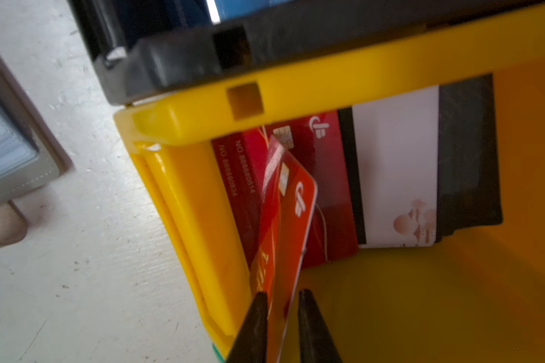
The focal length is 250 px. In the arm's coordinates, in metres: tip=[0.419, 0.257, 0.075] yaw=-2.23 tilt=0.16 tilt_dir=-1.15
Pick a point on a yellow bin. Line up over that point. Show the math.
Yellow bin: pixel (326, 73)
Spot straight below the gripper: (281, 305)
Offset right in the picture ≈ 0.008 m
Offset up in the picture ≈ 0.078 m
Picture right, in the arm's axes = (cos(yaw), sin(yaw)) = (cos(-2.23), sin(-2.23)) = (-0.612, -0.790)
Picture up, in the arm's axes = (-sin(yaw), cos(yaw)) = (0.790, -0.612)
Move = offset right × picture right + offset up × picture up = 0.008 × (-0.612, -0.790) + 0.078 × (0.790, -0.612) = (0.057, -0.054) m
Goal = tip + move = (0.419, 0.257) + (0.057, -0.054) = (0.476, 0.203) m
Distance to move = √(0.057² + (-0.054)²) = 0.079 m
Lined up already (within 0.02 m)? 0.079 ≥ 0.02, so no
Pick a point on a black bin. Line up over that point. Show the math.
Black bin: pixel (181, 54)
Spot straight below the gripper: (281, 305)
Offset right in the picture ≈ -0.021 m
Offset up in the picture ≈ 0.081 m
Picture right, in the arm's axes = (cos(yaw), sin(yaw)) = (cos(-2.23), sin(-2.23)) = (-0.612, -0.790)
Picture up, in the arm's axes = (-sin(yaw), cos(yaw)) = (0.790, -0.612)
Move = offset right × picture right + offset up × picture up = -0.021 × (-0.612, -0.790) + 0.081 × (0.790, -0.612) = (0.077, -0.033) m
Goal = tip + move = (0.419, 0.257) + (0.077, -0.033) = (0.496, 0.224) m
Distance to move = √(0.077² + (-0.033)²) = 0.084 m
Lined up already (within 0.02 m)? 0.084 ≥ 0.02, so no
